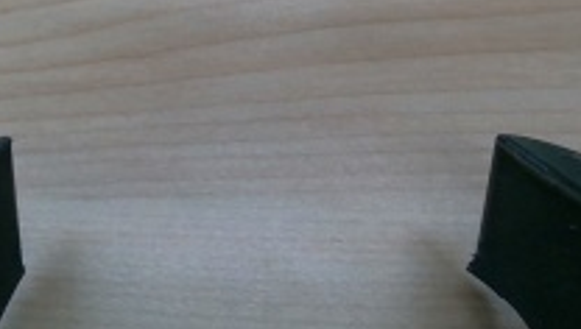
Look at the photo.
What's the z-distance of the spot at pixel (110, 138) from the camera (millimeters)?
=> 118 mm from the camera.
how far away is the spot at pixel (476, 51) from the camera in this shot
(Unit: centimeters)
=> About 13.6 cm from the camera.
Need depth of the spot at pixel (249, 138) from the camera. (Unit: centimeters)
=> 12.1 cm from the camera.
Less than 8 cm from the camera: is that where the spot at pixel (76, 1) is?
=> No
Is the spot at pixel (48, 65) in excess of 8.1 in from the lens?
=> No
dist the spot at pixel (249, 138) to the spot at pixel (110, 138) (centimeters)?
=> They're about 2.8 cm apart.
